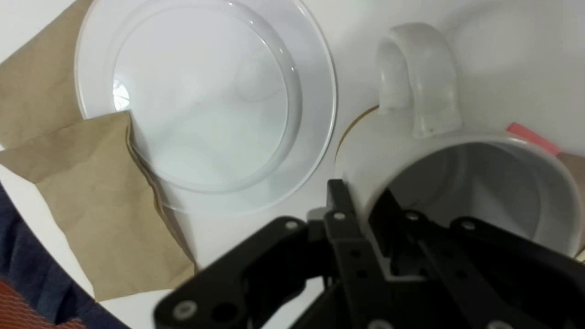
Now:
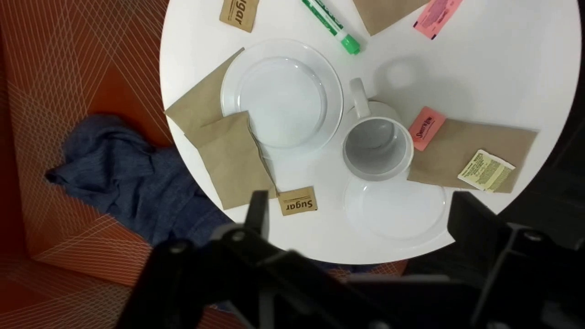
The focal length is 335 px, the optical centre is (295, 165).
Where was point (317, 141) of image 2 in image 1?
[282, 183]
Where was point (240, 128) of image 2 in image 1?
[115, 146]
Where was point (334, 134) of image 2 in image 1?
[317, 170]
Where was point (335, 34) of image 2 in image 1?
out of view
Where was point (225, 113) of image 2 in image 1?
[85, 113]
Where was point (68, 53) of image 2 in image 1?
out of view
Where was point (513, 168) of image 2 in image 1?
out of view
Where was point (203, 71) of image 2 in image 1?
[35, 18]
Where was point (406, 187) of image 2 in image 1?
hidden
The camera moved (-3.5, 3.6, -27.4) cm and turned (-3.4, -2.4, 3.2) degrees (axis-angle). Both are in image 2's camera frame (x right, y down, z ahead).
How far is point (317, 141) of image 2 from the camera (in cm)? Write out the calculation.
In image 1: (282, 183)
Lens distortion: small
Without the rotation = (282, 183) rotated by (3.4, 2.4, -3.2) degrees = (297, 163)
Shift in y = 163 - 141 = 22 px
Pixels from centre = 163 - 165 = -2 px
Depth = (focal length * move down - pixels from centre * move ahead) / shift = (335 * 3.6 - (-2) * (-27.4)) / 22 = (1206 - 54.8) / 22 = 1151.2 / 22 = 52.3 cm
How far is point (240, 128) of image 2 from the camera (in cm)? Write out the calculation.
In image 1: (115, 146)
Lens distortion: small
Without the rotation = (115, 146) rotated by (3.4, 2.4, -3.2) degrees = (131, 136)
Shift in x = 131 - 240 = -109 px
Pixels from centre = 131 - 295 = -164 px
Depth = (focal length * move right - pixels from centre * move ahead) / shift = (335 * (-3.5) - (-164) * (-27.4)) / (-109) = (-1172.5 - 4493.6) / (-109) = -5666.1 / (-109) = 52.0 cm
